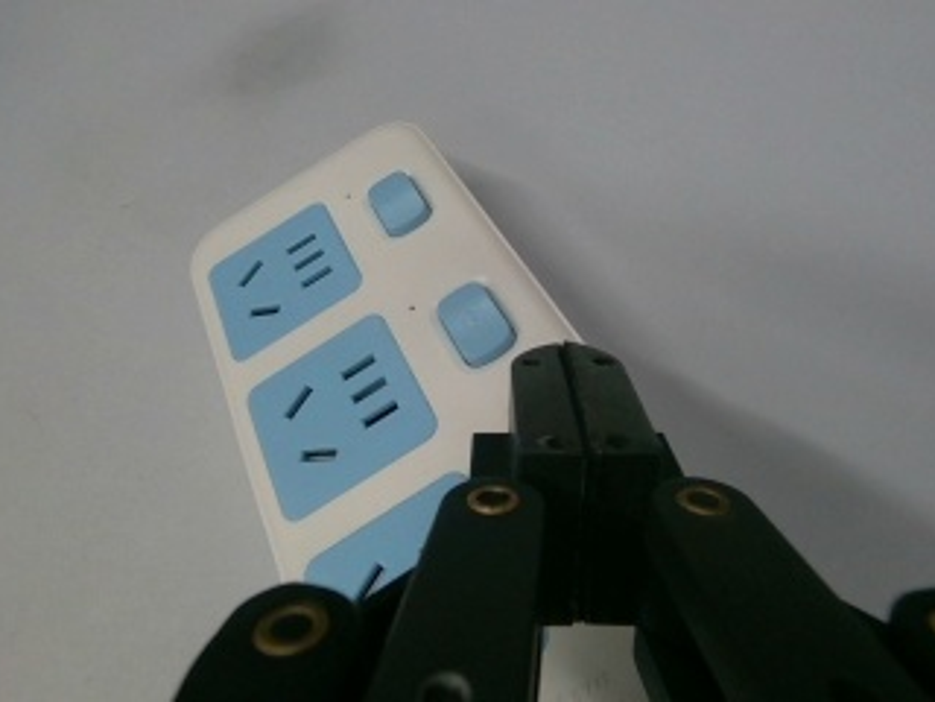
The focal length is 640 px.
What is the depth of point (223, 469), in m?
0.164
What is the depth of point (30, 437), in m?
0.191
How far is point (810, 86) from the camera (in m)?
0.168
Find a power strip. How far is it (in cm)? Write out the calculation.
Position in the image: (375, 299)
Edge pixels: (243, 450), (512, 248)
Apparent size = √((512 - 243)² + (450 - 248)²) = 336 px
Actual size ≈ 6.9 cm
Depth = focal length · actual size / apparent size = 640 · 6.9 / 336 = 13.1 cm
